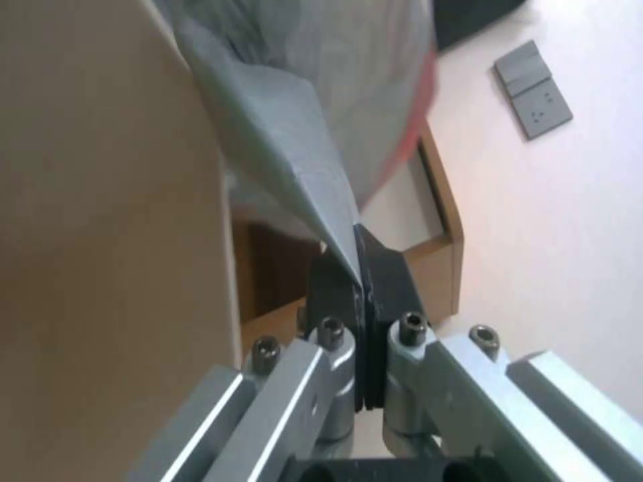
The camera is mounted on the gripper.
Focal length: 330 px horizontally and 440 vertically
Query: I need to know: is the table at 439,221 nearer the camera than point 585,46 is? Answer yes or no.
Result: yes
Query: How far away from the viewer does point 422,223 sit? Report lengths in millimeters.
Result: about 386 mm
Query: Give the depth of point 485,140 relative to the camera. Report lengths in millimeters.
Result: about 720 mm
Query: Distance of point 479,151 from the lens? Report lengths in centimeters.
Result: about 71.8 cm
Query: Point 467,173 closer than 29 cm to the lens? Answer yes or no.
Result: no
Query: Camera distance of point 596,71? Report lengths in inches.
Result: about 26.8 in
